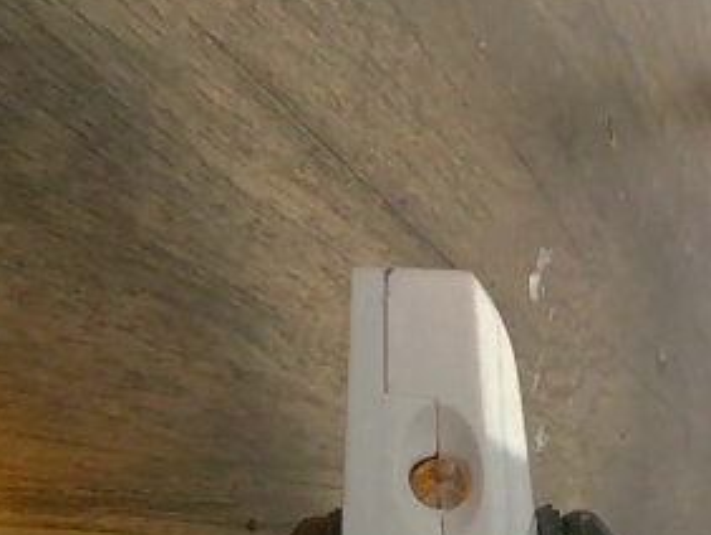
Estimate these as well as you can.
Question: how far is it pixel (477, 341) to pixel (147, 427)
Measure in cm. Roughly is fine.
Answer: About 6 cm, straight-line.

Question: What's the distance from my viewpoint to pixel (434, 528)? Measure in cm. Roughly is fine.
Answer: 8 cm or so.

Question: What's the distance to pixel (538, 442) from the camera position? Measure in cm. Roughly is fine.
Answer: Somewhere near 28 cm.

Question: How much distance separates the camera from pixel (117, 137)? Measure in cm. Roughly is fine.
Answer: It's 13 cm away.

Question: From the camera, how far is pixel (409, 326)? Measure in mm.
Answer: 93 mm, roughly.

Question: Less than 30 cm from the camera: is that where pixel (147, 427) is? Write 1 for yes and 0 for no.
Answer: 1

